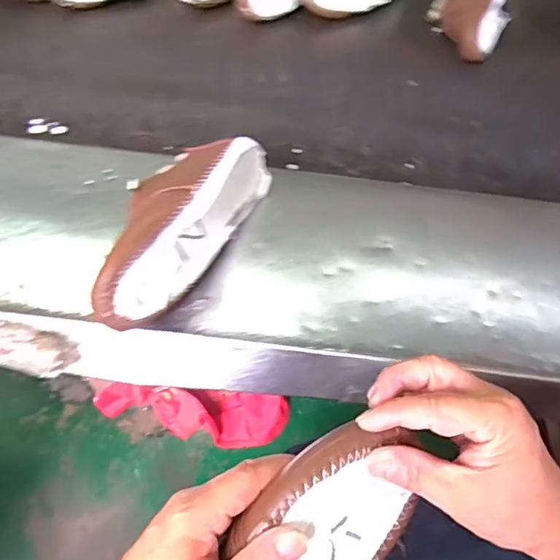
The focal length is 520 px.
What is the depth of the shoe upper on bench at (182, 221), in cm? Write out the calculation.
Edge pixels: (246, 137), (100, 323)
Actual size ≈ 21.2 cm
Size in pixels = √((246 − 100)² + (323 − 137)²) = 236 px
Distance = focal length × actual size ÷ size in pixels = 520 × 21.2 ÷ 236 = 46.7 cm
